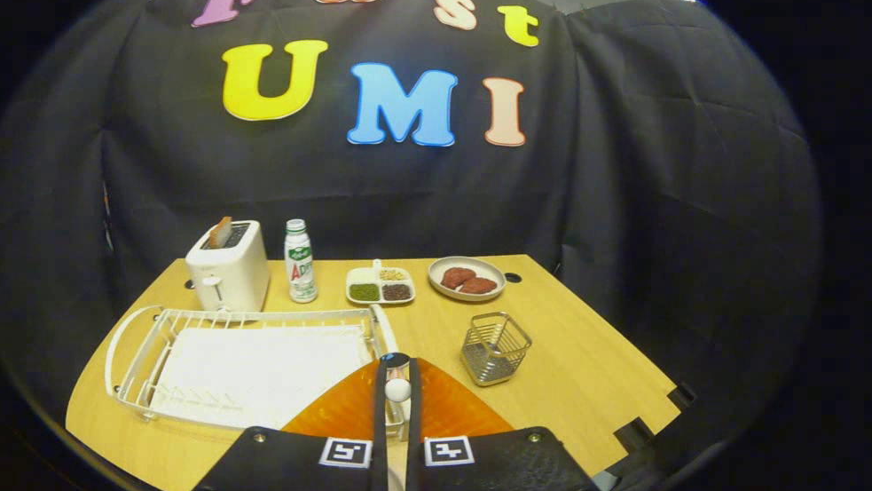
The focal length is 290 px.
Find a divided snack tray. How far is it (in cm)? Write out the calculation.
Position in the image: (373, 275)
Edge pixels: (346, 281), (412, 281)
Apparent span = 412 - 346 = 66 px
Physical span ≈ 15.1 cm
Depth = focal length × physical span / apparent span = 290 × 15.1 / 66 = 66.3 cm
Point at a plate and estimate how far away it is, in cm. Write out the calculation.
Position in the image: (484, 269)
Edge pixels: (427, 272), (503, 285)
Apparent span = √((503 - 427)² + (285 - 272)²) = 77 px
Physical span ≈ 19.3 cm
Depth = focal length × physical span / apparent span = 290 × 19.3 / 77 = 72.7 cm
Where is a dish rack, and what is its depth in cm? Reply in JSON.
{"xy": [362, 322], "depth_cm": 50.6}
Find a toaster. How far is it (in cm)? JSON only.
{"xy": [228, 265], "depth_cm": 42.2}
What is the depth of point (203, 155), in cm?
67.4
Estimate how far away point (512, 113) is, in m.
0.90
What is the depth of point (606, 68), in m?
0.71
